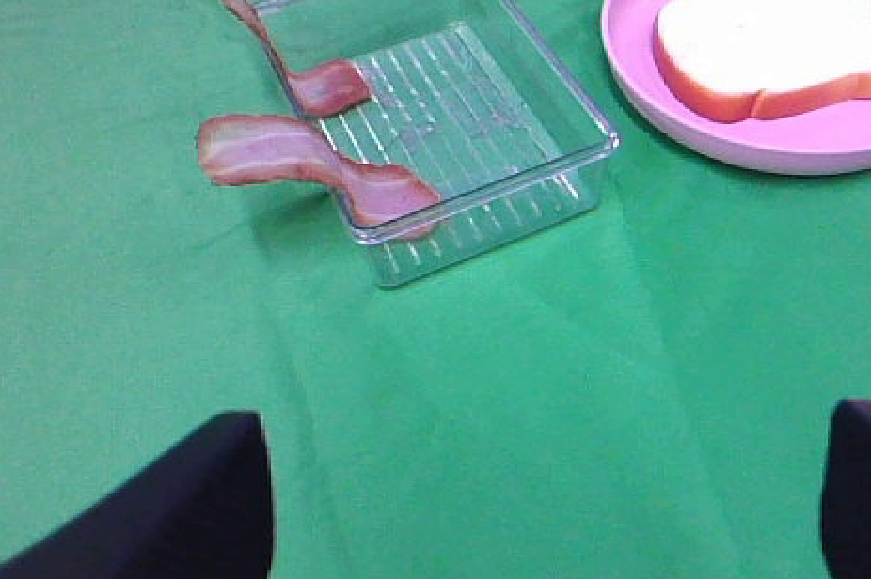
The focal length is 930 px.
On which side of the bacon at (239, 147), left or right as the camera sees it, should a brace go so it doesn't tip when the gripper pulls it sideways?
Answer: Right
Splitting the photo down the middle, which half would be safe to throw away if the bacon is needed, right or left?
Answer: Right
